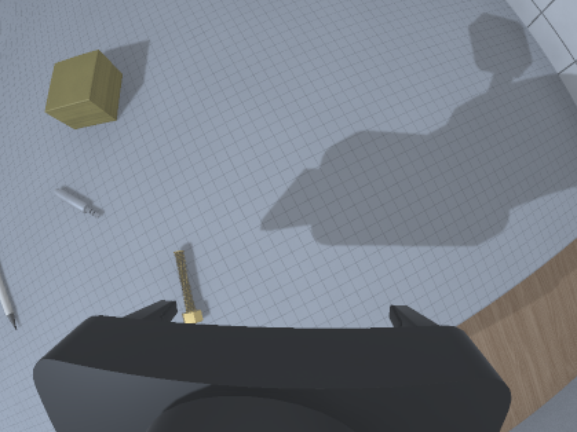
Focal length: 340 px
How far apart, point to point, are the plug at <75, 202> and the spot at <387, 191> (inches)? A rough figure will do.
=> 9
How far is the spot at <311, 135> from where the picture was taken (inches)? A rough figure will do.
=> 9
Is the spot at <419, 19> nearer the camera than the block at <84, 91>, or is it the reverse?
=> block at <84, 91>
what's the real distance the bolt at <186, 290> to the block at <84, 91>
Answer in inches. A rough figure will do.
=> 6
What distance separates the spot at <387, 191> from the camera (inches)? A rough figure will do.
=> 9
